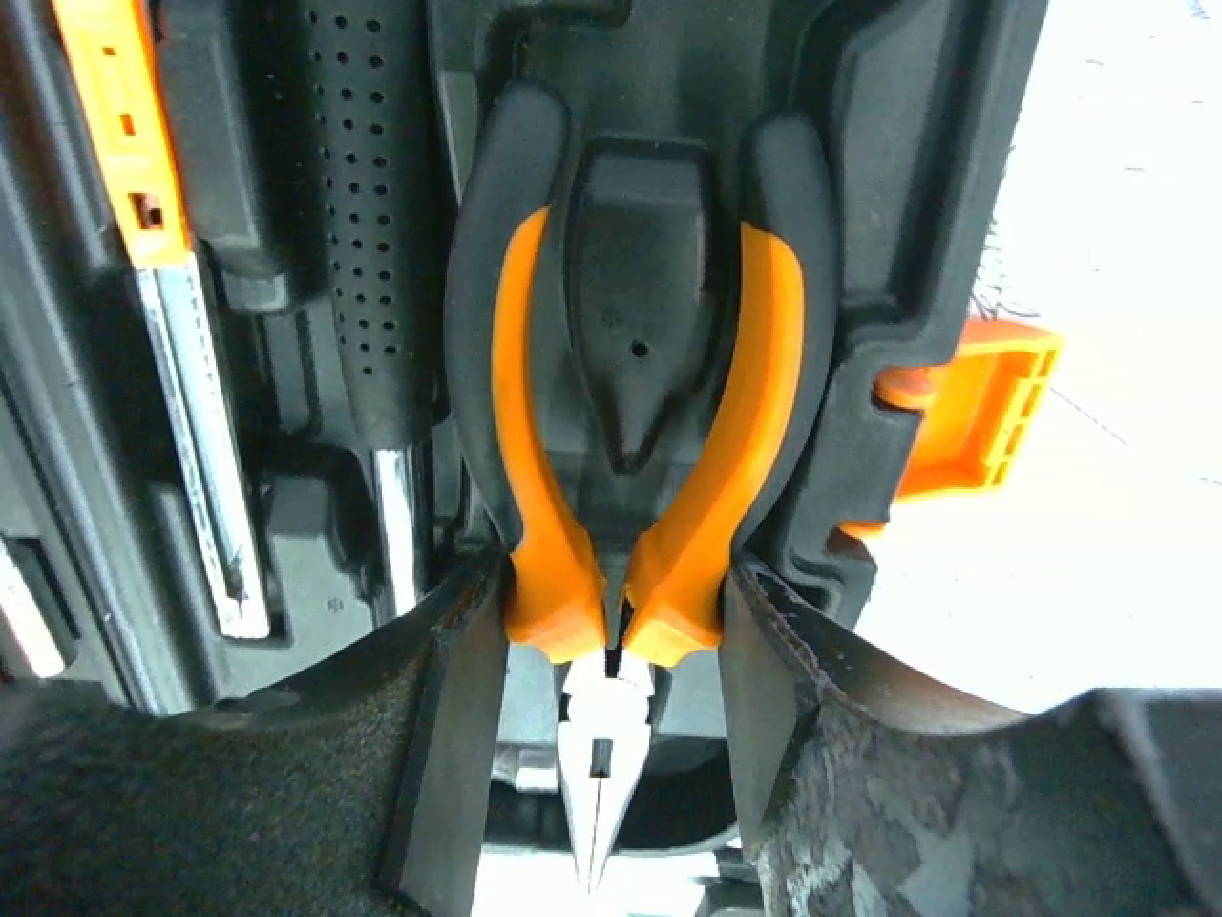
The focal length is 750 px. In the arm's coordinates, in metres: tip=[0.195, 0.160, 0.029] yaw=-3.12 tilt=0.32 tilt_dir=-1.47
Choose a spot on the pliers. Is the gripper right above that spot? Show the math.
Pliers: pixel (526, 421)
Going straight down, the gripper lands at: (614, 560)
Error right in the picture ~ -0.013 m
Error up in the picture ~ 0.037 m
Picture right, in the arm's axes = (cos(yaw), sin(yaw)) = (cos(-3.12), sin(-3.12)) = (-1.000, -0.022)
Picture up, in the arm's axes = (-sin(yaw), cos(yaw)) = (0.022, -1.000)
Move = error right * picture right + error up * picture up = -0.013 * (-1.000, -0.022) + 0.037 * (0.022, -1.000) = (0.014, -0.037) m
New position = tip + move = (0.195, 0.160) + (0.014, -0.037) = (0.209, 0.123) m
Distance to move = sqrt(0.014**2 + (-0.037)**2) = 0.040 m
Lined up (within 0.02 m)? 0.040 >= 0.02, so no
